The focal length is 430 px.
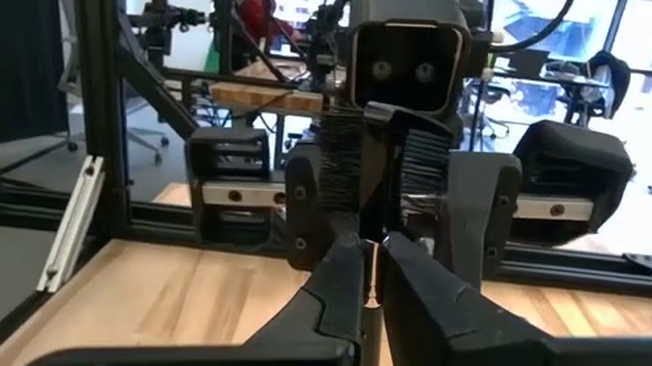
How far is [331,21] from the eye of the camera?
1522 mm

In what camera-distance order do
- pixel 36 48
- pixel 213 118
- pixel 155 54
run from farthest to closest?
1. pixel 36 48
2. pixel 213 118
3. pixel 155 54

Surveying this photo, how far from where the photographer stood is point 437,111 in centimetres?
19.0

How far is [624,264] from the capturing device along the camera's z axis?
562 mm

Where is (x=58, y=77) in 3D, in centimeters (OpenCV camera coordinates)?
(-198.1, -78.6, 321.2)

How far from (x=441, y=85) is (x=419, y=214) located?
0.186 feet

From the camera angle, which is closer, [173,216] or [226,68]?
[173,216]

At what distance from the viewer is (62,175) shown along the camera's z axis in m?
2.695

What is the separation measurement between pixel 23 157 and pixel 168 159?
3.024 ft

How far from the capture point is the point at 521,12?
4.050 meters

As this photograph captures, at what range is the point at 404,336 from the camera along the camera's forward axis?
0.080 metres

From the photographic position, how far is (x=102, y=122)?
481mm

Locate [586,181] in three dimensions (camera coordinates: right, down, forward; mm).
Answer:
(112, -1, 181)

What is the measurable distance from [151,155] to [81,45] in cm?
279.4

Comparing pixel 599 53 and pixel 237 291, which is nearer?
pixel 237 291

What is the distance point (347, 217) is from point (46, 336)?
0.348 metres

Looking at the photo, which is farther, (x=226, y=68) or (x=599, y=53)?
(x=599, y=53)

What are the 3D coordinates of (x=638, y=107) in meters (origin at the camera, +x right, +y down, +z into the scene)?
(3.076, -0.742, 4.107)

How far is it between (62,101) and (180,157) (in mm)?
1087

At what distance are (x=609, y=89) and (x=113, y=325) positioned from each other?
4.808m

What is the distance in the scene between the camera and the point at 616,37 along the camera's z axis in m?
4.082

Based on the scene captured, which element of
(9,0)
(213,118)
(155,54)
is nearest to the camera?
(155,54)

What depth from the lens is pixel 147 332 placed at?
1.298 feet
